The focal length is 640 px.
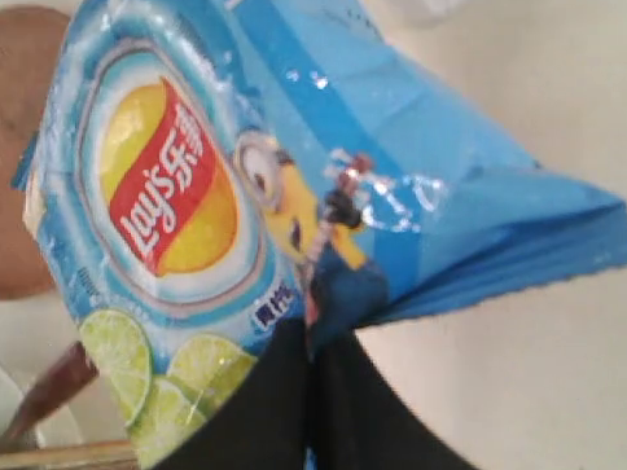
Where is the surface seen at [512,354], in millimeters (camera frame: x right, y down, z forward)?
(79, 47, 261)

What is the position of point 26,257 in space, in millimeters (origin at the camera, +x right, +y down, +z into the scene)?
(-153, 12, 340)

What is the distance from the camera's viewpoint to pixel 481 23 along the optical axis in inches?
10.48

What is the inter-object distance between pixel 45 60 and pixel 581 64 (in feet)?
0.868

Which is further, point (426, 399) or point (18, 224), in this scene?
point (18, 224)

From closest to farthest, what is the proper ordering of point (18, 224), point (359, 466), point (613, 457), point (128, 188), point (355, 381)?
point (359, 466) < point (355, 381) < point (128, 188) < point (613, 457) < point (18, 224)

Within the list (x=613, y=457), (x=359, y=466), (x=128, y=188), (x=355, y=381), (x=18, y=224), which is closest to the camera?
(x=359, y=466)

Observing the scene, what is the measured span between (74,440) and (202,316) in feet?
0.695

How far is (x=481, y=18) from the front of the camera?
0.873 feet

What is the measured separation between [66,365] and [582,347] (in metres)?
0.193

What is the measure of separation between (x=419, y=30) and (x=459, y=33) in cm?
1.7

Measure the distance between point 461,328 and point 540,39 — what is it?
0.399 ft

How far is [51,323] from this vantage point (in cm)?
33.4

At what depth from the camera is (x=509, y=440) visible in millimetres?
259

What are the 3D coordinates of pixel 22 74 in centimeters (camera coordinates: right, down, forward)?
(-15.9, -8.8, 34.4)

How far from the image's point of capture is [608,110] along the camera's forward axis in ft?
0.824

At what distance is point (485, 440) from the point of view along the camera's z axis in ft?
0.861

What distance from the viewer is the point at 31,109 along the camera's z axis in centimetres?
34.2

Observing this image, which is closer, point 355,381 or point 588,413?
point 355,381

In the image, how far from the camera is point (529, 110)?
0.260 meters

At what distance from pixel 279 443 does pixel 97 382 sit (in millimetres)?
268

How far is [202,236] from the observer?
0.420 ft

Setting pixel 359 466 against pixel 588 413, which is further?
pixel 588 413
